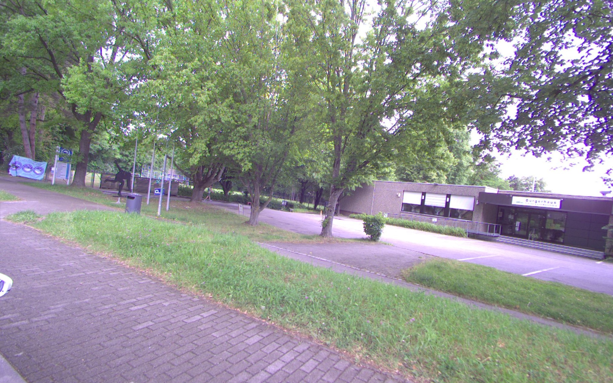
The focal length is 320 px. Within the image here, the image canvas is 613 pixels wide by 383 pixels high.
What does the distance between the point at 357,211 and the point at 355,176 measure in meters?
24.0

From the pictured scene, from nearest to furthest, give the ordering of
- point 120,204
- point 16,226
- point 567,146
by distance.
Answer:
point 16,226 → point 567,146 → point 120,204

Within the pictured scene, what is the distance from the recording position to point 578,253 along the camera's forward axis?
2157cm

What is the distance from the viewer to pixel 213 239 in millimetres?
6882

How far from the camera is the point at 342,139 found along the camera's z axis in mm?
16307

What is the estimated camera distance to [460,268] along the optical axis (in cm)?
1145

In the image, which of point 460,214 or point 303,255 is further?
point 460,214

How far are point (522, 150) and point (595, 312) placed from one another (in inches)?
173

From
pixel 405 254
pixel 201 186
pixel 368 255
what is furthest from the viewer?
pixel 201 186

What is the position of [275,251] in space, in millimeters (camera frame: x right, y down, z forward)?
(-1129, 1689, 10865)

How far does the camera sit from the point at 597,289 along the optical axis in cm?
1118

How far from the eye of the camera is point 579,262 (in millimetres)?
17832

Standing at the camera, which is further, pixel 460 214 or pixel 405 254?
pixel 460 214

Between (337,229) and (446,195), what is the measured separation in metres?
13.6

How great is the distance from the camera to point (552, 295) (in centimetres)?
932

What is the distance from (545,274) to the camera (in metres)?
13.0

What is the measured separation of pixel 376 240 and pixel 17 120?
35.3m

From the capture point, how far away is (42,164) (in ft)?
98.3

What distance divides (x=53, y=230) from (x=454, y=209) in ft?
117

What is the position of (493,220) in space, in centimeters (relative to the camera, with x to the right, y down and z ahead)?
(1663, 179, 2829)

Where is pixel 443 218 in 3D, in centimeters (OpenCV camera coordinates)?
(1281, 170, 2969)

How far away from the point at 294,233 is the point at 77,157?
1762 centimetres
